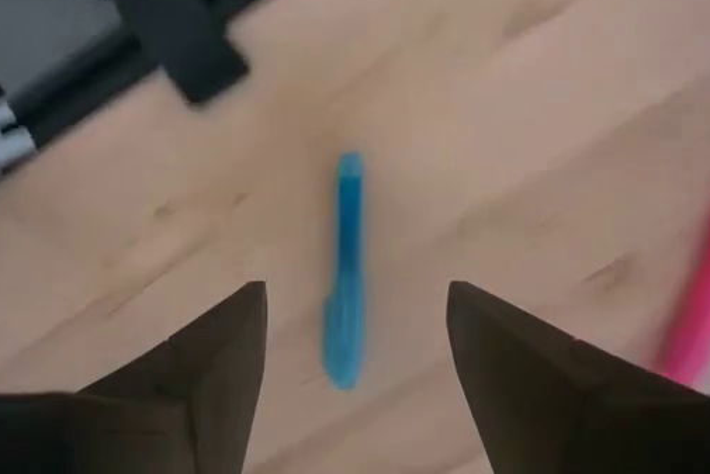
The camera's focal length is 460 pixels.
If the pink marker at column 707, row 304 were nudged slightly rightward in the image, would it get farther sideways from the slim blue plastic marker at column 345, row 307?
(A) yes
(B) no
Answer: (A) yes
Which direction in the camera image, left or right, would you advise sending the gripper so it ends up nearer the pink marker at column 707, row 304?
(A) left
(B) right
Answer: (B) right
